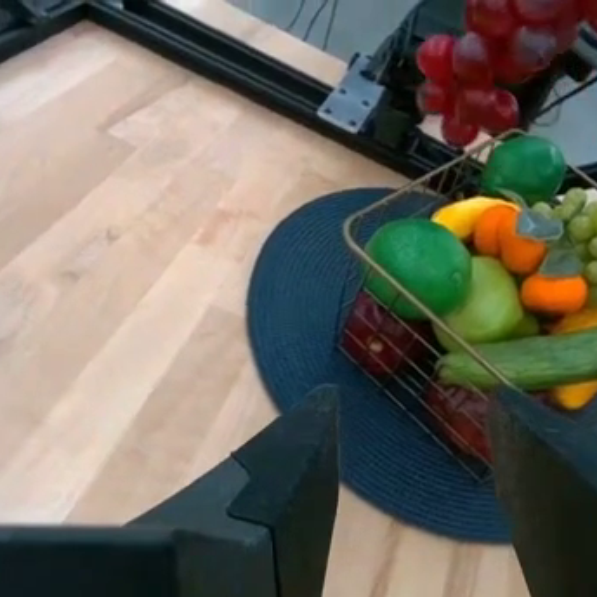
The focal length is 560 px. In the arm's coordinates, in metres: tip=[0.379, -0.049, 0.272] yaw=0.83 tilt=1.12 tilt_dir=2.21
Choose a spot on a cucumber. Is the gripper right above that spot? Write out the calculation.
Cucumber: at (556, 353)
Spot straight below the gripper: below the picture
Gap right in the picture ≈ 0.177 m
Gap up in the picture ≈ 0.169 m
Picture right, in the arm's axes = (cos(yaw), sin(yaw)) = (cos(0.83), sin(0.83)) = (0.675, 0.738)
Picture up, in the arm's axes = (-sin(yaw), cos(yaw)) = (-0.738, 0.675)
Move = gap right × picture right + gap up × picture up = 0.177 × (0.675, 0.738) + 0.169 × (-0.738, 0.675) = (-0.005, 0.245) m
Target = tip + move = (0.379, -0.049) + (-0.005, 0.245) = (0.374, 0.196) m
Distance to move = √((-0.005)² + 0.245²) = 0.245 m
Lined up (within 0.02 m)? 0.245 ≥ 0.02, so no
